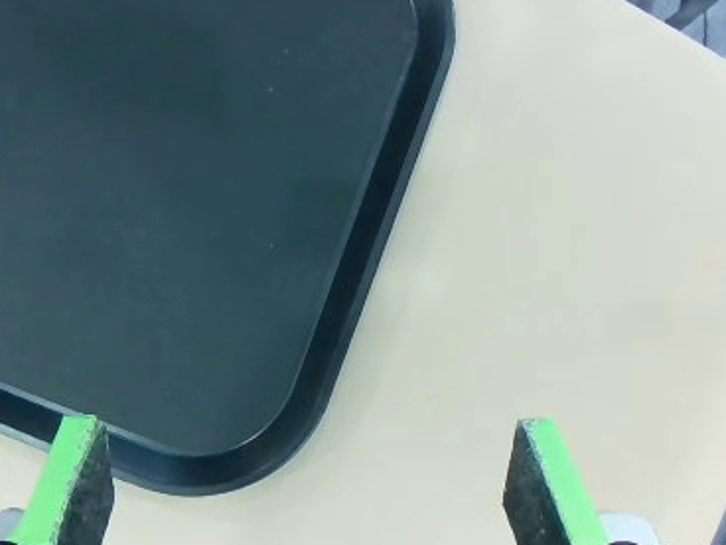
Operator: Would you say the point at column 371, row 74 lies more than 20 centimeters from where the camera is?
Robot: yes
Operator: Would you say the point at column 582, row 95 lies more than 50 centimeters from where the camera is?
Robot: no
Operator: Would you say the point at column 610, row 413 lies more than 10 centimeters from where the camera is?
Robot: yes
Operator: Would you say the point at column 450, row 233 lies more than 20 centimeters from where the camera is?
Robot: yes
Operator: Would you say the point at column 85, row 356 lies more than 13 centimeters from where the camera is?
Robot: yes
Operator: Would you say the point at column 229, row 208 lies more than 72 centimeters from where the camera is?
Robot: no
